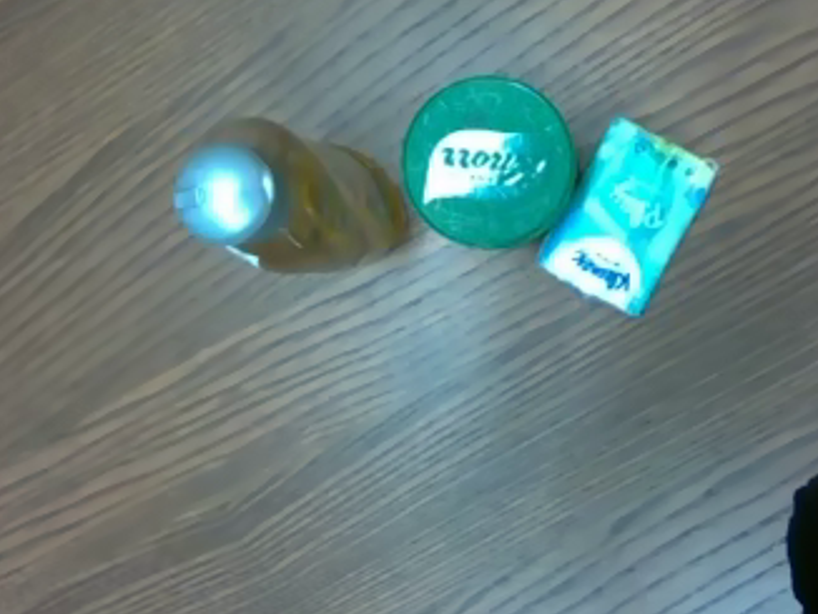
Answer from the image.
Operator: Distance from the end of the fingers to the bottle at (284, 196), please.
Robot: 0.15 m
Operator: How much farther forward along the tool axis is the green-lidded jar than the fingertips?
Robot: 0.21 m
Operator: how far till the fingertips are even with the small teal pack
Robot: 0.24 m
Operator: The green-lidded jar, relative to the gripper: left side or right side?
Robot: Right
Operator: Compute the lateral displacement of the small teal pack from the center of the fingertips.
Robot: 0.09 m to the right
